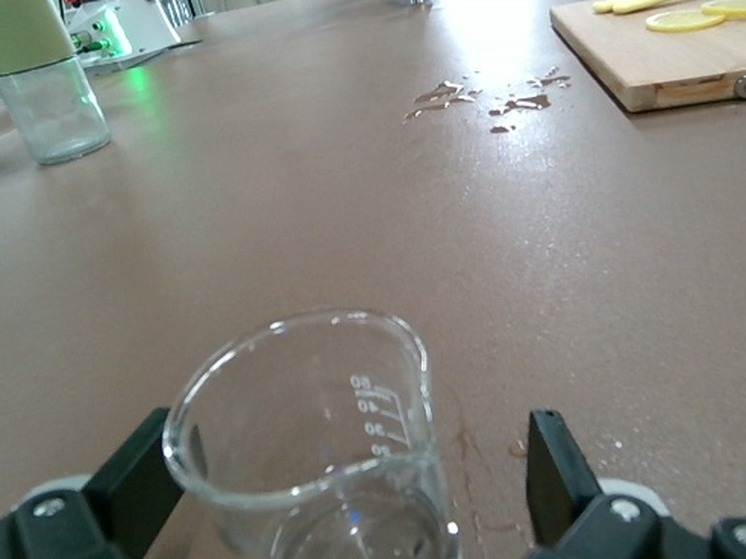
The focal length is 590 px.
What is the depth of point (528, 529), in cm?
13.6
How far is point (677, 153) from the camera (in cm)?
29.9
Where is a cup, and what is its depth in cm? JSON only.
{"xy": [300, 430], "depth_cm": 17.1}
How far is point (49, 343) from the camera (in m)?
0.252
